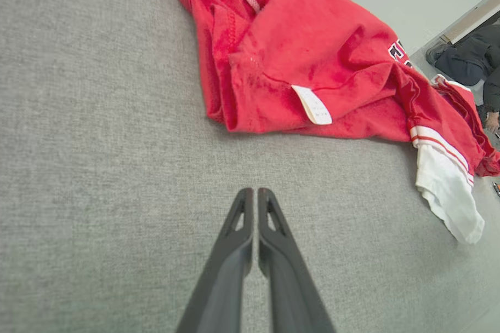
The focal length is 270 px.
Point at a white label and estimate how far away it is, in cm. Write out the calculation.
Position in the image: (316, 110)
Edge pixels: (303, 87), (323, 124)
Span in the image = √((323 - 303)² + (124 - 87)²) = 42 px
True span ≈ 2.9 cm
Distance from the camera = focal length · true span / span in the image = 270 · 2.9 / 42 = 18.6 cm
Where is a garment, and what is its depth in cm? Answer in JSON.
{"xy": [316, 55], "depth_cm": 18.7}
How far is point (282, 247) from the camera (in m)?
0.077
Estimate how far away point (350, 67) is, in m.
0.236
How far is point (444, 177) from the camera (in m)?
0.270
